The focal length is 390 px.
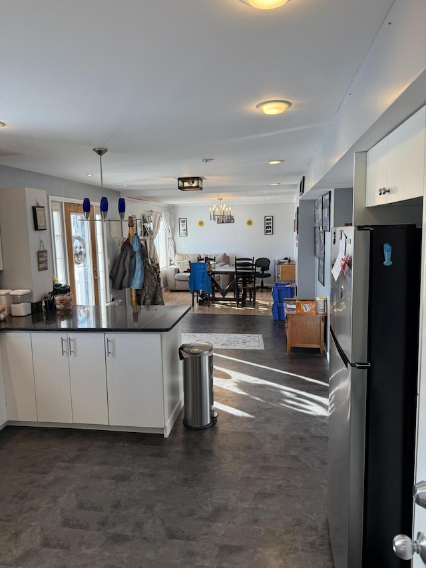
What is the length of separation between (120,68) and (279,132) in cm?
164

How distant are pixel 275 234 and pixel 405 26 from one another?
10193 millimetres

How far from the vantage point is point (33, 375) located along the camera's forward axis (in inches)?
129

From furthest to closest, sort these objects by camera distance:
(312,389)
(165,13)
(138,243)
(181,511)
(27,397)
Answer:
1. (138,243)
2. (312,389)
3. (27,397)
4. (181,511)
5. (165,13)

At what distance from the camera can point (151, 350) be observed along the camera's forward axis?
3096 millimetres

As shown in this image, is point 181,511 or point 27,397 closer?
point 181,511

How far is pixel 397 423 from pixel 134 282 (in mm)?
5712

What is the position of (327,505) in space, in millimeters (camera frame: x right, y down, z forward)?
(673, 1304, 2293)

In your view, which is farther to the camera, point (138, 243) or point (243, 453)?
point (138, 243)

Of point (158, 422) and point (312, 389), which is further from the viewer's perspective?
point (312, 389)

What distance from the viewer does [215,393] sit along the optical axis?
13.1ft

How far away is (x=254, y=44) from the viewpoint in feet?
5.34

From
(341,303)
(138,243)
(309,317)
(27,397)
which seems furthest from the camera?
(138,243)

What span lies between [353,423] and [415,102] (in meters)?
1.23

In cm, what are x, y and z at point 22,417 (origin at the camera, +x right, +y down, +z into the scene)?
(-164, 115, 335)

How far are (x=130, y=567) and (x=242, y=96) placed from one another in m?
2.59

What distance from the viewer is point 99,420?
10.6 ft

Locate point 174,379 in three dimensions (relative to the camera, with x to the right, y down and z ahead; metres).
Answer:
(-0.34, 0.85, 3.44)

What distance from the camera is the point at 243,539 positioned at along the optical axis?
2090 mm

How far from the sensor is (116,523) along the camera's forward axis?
222 centimetres

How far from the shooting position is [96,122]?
8.90ft

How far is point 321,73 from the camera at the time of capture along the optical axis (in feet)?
6.39

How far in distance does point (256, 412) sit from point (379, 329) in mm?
2287
